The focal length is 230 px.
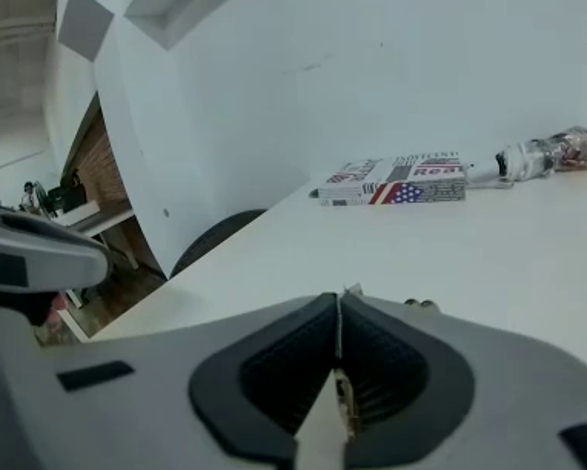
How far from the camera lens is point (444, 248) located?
22.6 cm

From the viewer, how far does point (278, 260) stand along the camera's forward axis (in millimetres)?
319

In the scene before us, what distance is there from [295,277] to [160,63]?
922mm

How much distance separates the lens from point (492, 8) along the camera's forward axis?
18.8 cm

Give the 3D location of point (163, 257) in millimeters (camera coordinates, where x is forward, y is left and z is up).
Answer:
(1071, 608, -120)

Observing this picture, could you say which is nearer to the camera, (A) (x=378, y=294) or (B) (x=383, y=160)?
(A) (x=378, y=294)

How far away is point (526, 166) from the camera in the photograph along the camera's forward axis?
0.244 m

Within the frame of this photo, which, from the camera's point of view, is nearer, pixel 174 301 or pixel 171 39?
pixel 174 301

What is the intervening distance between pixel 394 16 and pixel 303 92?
0.274 metres

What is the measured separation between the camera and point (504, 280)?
15.8cm

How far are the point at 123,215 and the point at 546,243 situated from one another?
1742 millimetres

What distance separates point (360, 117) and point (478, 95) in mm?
256

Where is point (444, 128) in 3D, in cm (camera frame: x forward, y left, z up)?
(36.7, -30.2, 20.7)

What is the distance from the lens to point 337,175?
1.522 ft

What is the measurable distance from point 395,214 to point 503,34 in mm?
402

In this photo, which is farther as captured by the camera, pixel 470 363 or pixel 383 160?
pixel 383 160

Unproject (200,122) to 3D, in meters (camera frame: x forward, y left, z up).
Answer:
(0.753, 0.346, 0.386)

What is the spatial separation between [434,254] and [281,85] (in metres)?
0.532

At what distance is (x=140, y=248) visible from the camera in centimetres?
203.6

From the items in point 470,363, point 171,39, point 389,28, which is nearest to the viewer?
point 470,363

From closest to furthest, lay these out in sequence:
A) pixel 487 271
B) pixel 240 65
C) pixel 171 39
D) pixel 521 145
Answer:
pixel 487 271, pixel 521 145, pixel 240 65, pixel 171 39

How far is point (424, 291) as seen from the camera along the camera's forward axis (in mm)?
192

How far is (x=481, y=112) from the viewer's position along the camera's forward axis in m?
0.310
